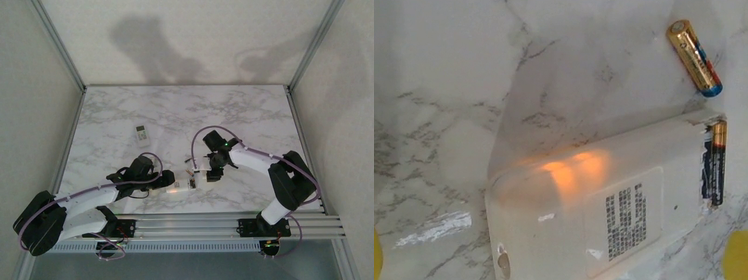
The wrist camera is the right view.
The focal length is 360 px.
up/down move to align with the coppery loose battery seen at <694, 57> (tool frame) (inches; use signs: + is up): 0.9
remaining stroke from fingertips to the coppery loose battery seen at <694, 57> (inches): 3.4
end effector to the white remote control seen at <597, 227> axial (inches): 1.0
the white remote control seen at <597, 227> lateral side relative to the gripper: right
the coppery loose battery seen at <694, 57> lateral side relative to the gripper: right
